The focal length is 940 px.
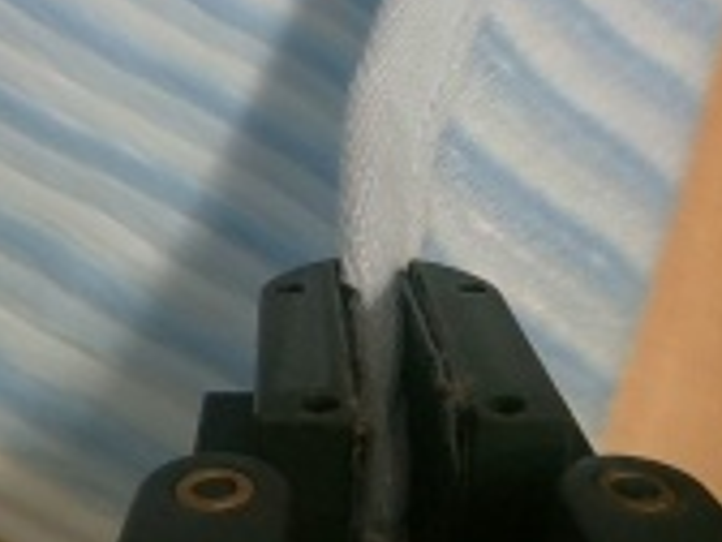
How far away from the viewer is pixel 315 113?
16.7cm

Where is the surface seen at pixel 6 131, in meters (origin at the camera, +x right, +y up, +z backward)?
(-0.056, 0.022, -0.144)

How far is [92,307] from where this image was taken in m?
0.139

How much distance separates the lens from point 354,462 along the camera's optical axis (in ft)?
0.265

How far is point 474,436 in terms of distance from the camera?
78 mm

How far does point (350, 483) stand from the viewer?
8.1 centimetres

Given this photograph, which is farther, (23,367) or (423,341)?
(23,367)

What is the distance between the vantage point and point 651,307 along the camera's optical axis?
17.9cm

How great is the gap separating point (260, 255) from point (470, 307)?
60 mm

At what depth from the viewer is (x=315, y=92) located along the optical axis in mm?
169

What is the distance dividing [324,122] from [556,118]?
4.6 cm

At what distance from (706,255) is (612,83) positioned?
0.039m

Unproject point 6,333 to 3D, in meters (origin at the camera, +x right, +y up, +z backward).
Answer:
(-0.052, -0.009, -0.133)

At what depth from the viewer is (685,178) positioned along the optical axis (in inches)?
7.66

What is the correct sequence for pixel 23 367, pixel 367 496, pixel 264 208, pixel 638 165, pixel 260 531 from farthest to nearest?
pixel 638 165
pixel 264 208
pixel 23 367
pixel 367 496
pixel 260 531

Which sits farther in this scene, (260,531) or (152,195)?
(152,195)

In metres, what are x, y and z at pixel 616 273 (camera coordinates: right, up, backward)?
(0.047, -0.001, -0.177)

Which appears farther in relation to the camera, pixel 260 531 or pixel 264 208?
pixel 264 208

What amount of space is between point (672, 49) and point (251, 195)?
10.0cm

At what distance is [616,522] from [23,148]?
0.363ft

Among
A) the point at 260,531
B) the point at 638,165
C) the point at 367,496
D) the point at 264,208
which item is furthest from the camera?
the point at 638,165

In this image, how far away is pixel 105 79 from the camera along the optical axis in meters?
0.154
